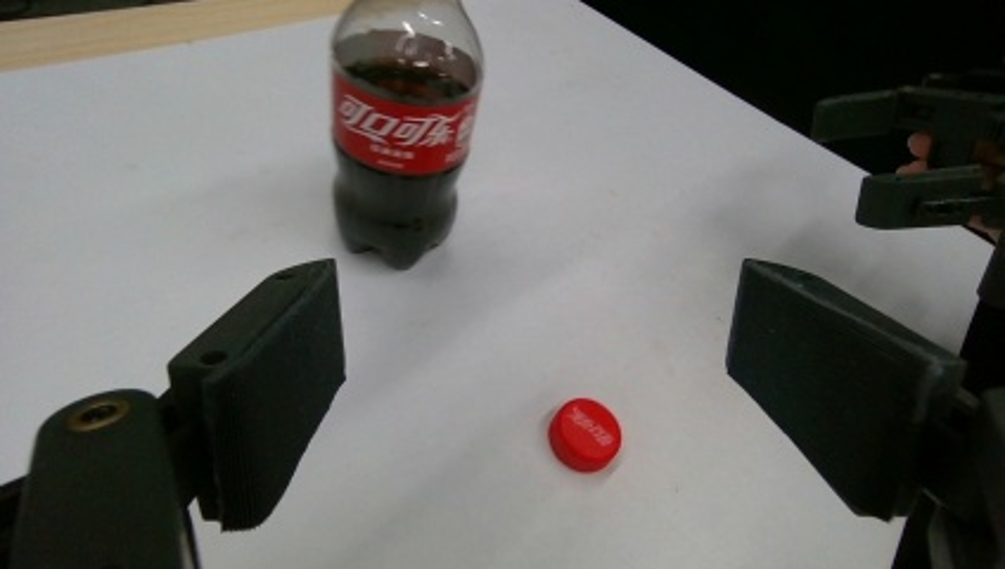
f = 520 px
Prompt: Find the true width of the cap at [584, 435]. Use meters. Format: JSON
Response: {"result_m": 0.030}

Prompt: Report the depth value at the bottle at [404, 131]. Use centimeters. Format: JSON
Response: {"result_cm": 20.0}

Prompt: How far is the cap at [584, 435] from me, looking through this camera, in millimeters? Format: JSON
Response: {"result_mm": 217}

